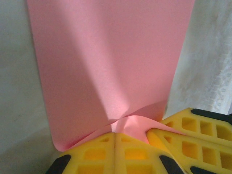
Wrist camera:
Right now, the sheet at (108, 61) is 52mm from the gripper tips.
